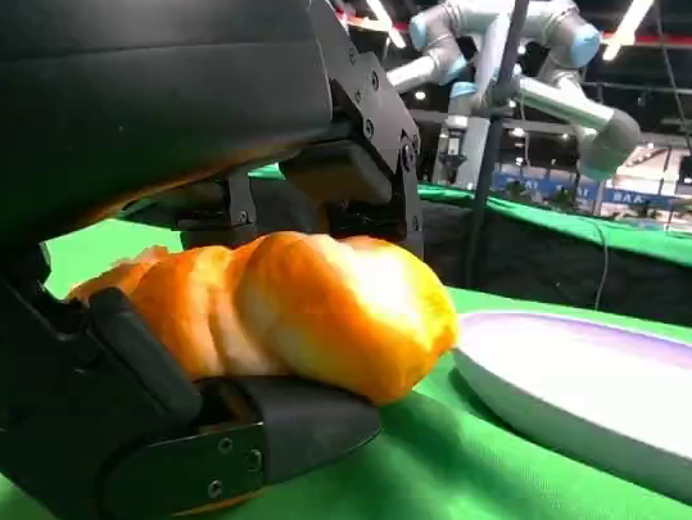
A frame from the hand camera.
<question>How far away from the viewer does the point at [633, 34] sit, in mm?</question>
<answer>5583 millimeters</answer>
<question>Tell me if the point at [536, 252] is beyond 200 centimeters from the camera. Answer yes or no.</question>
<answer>No</answer>
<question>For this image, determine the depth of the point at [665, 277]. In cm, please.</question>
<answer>87.8 centimeters</answer>
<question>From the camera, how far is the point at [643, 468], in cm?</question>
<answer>13.4 centimeters</answer>
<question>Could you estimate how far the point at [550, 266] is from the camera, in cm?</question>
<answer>93.4 centimeters</answer>
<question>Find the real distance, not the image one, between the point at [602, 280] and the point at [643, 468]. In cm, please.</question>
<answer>86.3 centimeters</answer>
